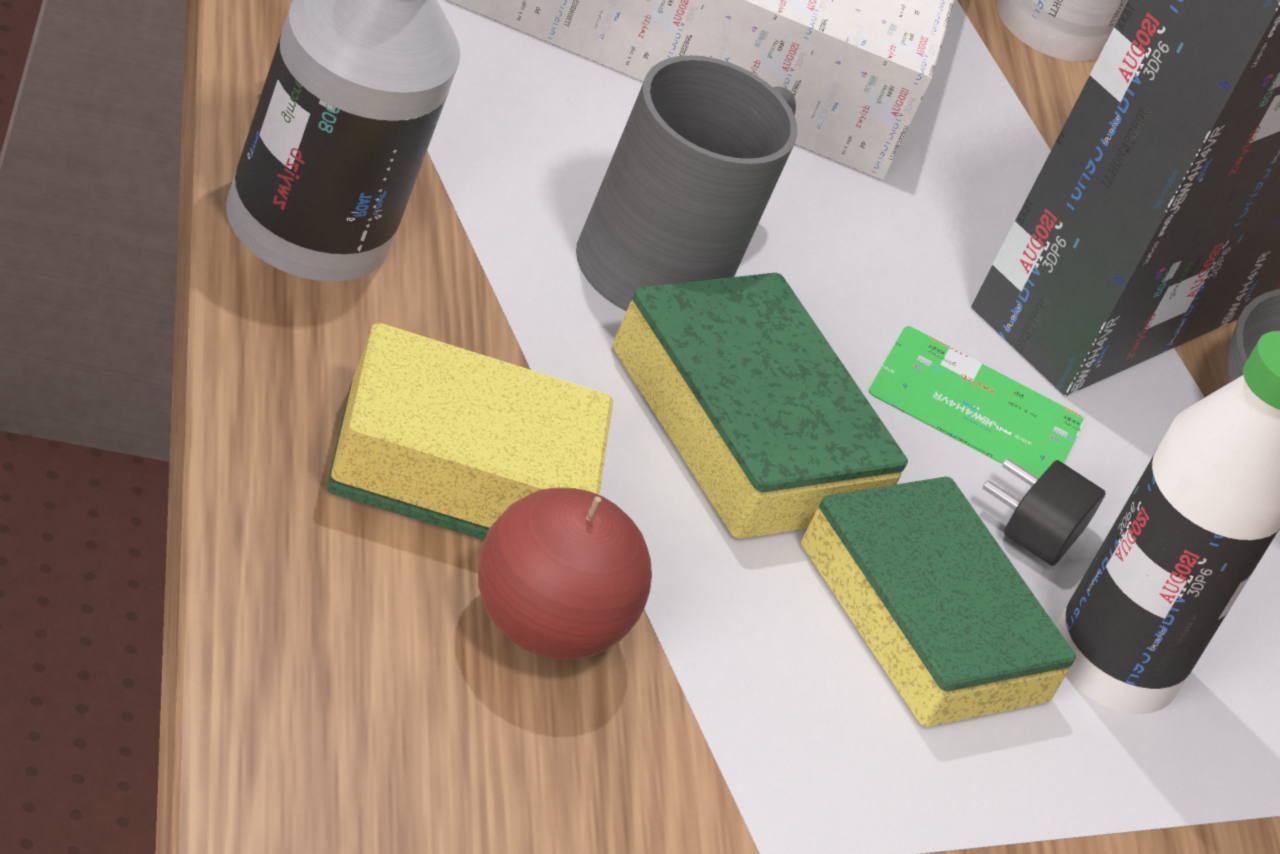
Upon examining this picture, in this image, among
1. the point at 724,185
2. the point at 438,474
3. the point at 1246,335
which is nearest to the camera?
the point at 438,474

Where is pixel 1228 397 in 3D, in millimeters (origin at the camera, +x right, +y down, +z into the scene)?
(218, -11, 1396)

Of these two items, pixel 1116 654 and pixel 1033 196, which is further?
pixel 1033 196

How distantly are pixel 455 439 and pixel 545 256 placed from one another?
0.173 m

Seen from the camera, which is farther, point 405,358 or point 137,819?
point 137,819

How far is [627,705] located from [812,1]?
1.292 feet

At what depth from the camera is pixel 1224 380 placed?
1.649 metres

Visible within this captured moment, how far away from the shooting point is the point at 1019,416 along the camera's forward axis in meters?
1.582

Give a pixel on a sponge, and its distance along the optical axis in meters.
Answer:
(754, 399), 1.483 meters

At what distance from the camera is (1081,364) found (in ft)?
5.217

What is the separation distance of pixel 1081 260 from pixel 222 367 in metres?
0.370

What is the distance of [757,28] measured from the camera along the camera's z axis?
5.371 ft

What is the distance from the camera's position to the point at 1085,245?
1.569 metres

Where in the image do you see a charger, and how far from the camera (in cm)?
(1049, 509), 150.8 cm

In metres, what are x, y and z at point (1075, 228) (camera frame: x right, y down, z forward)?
(0.181, -0.083, 1.571)

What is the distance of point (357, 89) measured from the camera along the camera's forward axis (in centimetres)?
143.8

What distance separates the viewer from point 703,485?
58.37 inches

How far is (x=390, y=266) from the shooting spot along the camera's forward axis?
4.997 feet

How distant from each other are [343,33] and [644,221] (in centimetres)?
15.8
